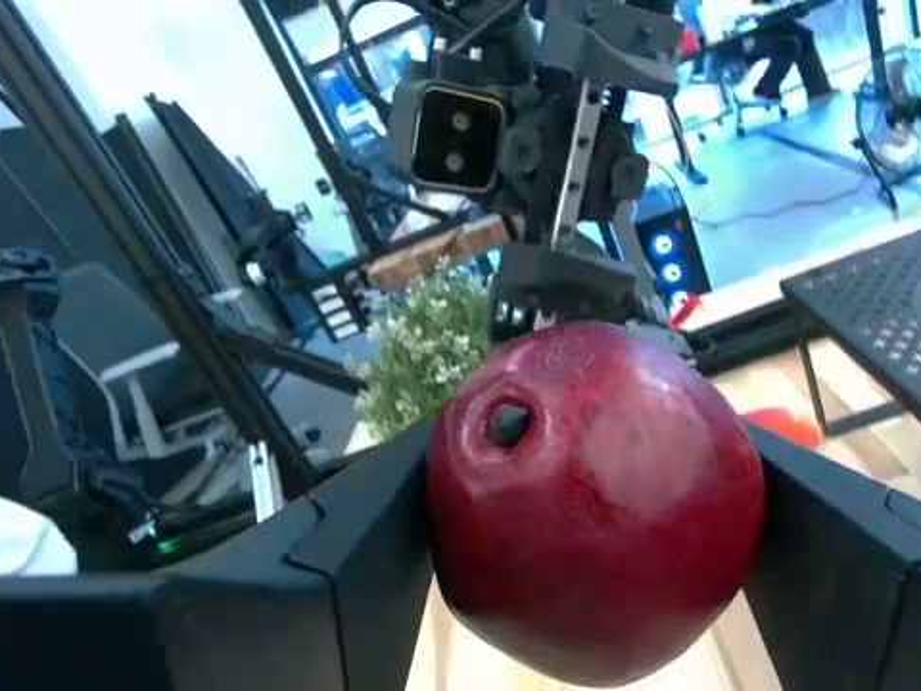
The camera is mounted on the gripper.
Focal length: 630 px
Q: Sweeping your eyes across the image from right to left, which do you reach first, the plant or the red round fruit seen at (595, 473)?
A: the red round fruit
Q: To close up the packing gap between the gripper and the plant, which direction should the plant be pushed, as seen from the camera, left or right?
A: right
Q: Suppose a depth sensor read the red round fruit seen at (595, 473) as exactly as far away as the plant, and the reading for the plant was accurate. Was the reading for the red round fruit seen at (595, 473) too low or too high?
A: too high
